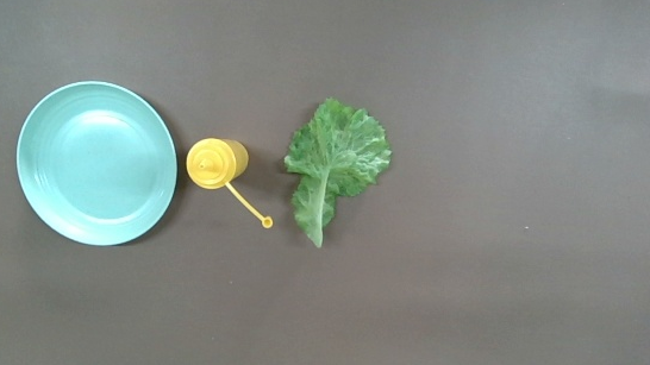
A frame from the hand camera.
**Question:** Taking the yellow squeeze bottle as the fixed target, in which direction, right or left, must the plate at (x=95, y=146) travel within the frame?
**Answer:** Right.

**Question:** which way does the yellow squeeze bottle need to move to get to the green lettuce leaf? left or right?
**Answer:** Right.

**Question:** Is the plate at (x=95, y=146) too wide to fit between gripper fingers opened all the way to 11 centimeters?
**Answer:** Yep.

